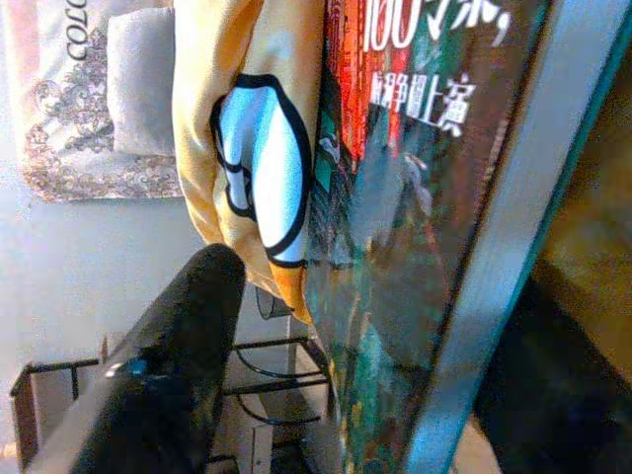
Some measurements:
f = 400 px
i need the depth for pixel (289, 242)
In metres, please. 0.214m
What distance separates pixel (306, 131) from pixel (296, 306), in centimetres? 13.0cm
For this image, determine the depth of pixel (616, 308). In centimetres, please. 7.8cm
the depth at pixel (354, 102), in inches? 4.7in
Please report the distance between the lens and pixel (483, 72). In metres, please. 0.057m
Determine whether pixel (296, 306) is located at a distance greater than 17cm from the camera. yes
